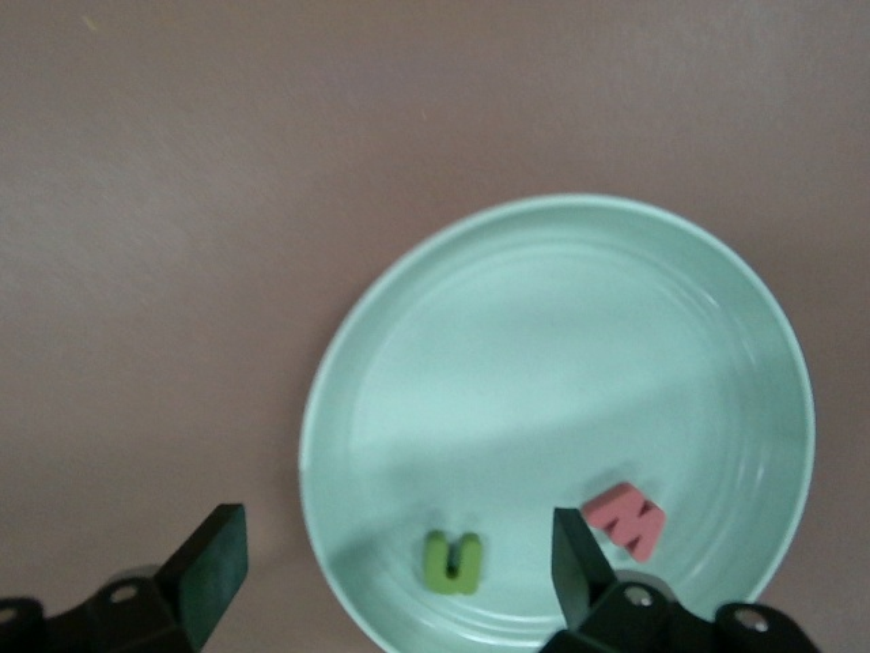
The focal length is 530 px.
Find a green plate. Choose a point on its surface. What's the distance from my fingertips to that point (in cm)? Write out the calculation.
Where the fingertips would meet: pixel (403, 520), depth ~ 16.4 cm
Green plate: pixel (568, 346), depth ~ 21.1 cm
Ahead = object depth - fingertip depth = 21.1 - 16.4 = 4.7 cm
Right of the fingertips ~ 6.3 cm
Down from the fingertips ~ -5.3 cm
Straight-line distance = sqrt(ahead**2 + right**2 + down**2) = sqrt(4.7**2 + 6.3**2 + (-5.3)**2) = 9.5 cm
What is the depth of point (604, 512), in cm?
21.8
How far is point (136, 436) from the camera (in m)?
0.21
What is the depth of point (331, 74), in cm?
19.6
